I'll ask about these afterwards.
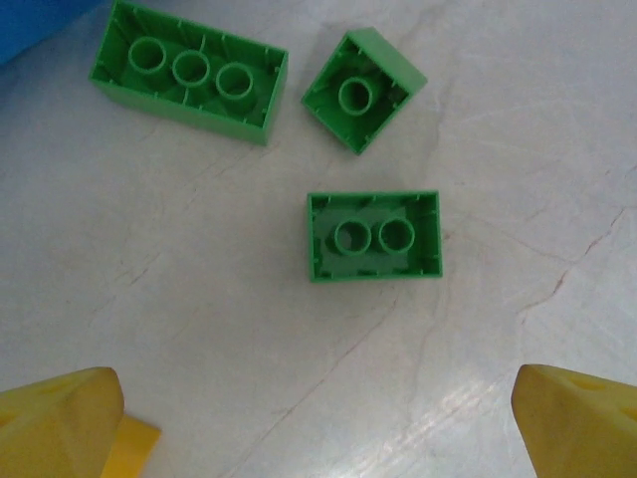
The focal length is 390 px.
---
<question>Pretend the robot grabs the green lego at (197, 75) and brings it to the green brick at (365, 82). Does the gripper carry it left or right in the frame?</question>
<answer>Right.</answer>
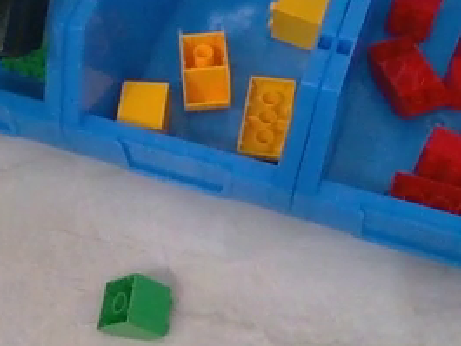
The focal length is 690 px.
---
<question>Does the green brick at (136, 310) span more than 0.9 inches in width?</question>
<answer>Yes.</answer>
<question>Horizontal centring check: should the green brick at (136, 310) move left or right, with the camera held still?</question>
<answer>Right.</answer>
